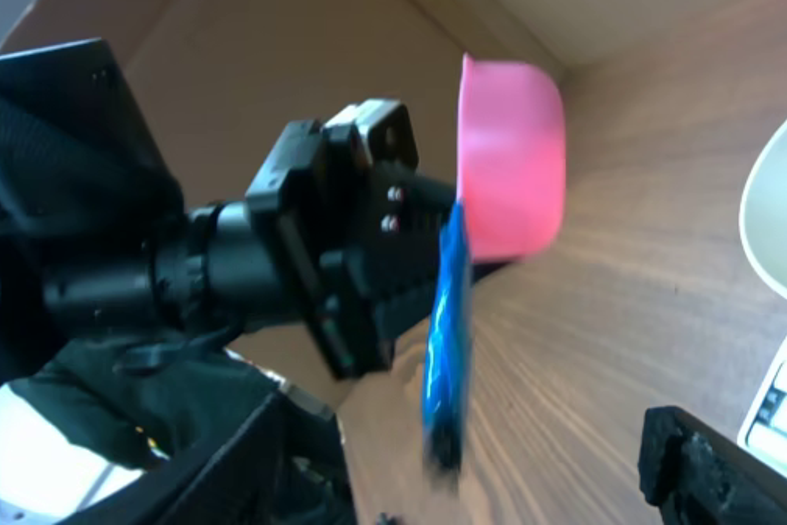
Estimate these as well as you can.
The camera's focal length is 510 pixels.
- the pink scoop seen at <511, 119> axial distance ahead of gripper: 0.094 metres
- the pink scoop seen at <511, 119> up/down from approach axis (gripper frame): Up by 0.040 metres
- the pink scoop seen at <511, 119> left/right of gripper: Right
